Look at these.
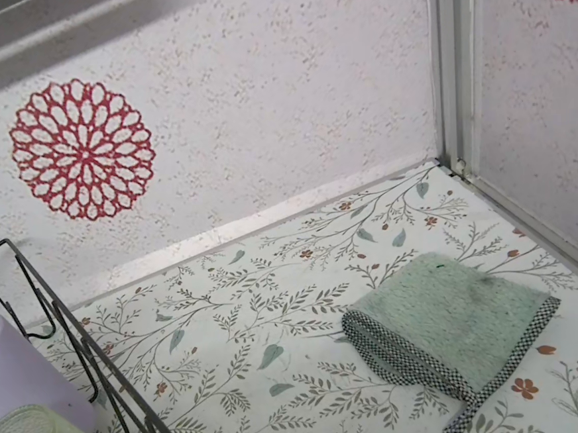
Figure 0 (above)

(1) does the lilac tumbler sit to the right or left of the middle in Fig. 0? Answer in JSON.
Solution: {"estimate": "left"}
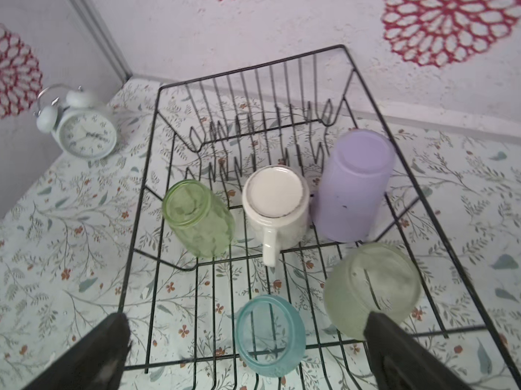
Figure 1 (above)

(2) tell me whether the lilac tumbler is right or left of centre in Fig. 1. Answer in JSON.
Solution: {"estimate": "right"}
